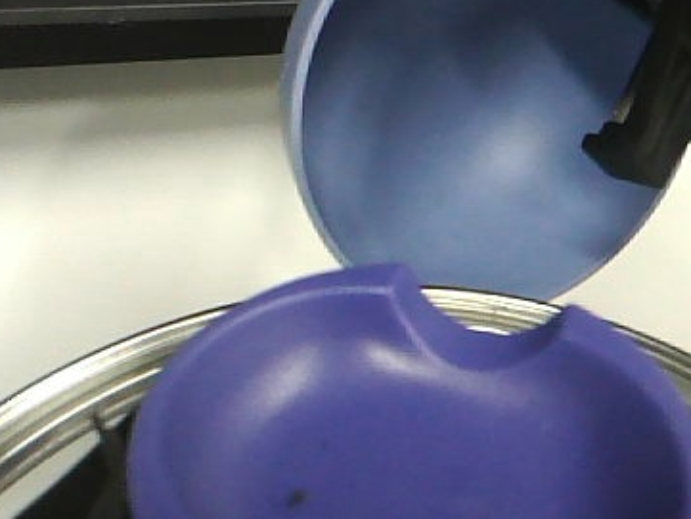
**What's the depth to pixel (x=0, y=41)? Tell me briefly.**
In this image, the depth of pixel (x=0, y=41) is roughly 366 mm.

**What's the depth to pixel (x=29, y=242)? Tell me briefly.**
In this image, the depth of pixel (x=29, y=242) is roughly 465 mm.

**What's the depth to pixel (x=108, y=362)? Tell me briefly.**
In this image, the depth of pixel (x=108, y=362) is roughly 188 mm.

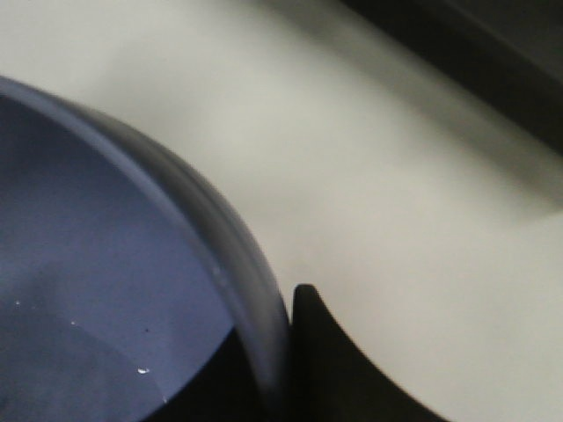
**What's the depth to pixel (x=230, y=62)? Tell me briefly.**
In this image, the depth of pixel (x=230, y=62) is roughly 288 mm.

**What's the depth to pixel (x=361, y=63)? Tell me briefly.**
In this image, the depth of pixel (x=361, y=63) is roughly 262 mm.

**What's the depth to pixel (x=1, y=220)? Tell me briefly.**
In this image, the depth of pixel (x=1, y=220) is roughly 152 mm.

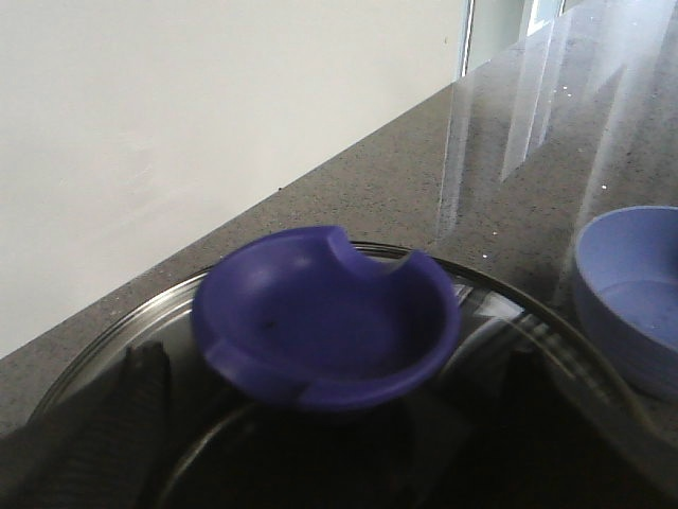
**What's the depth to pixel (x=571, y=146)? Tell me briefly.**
In this image, the depth of pixel (x=571, y=146) is roughly 592 mm.

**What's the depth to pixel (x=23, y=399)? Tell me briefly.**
In this image, the depth of pixel (x=23, y=399) is roughly 331 mm.

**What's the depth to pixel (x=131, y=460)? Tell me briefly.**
In this image, the depth of pixel (x=131, y=460) is roughly 98 mm.

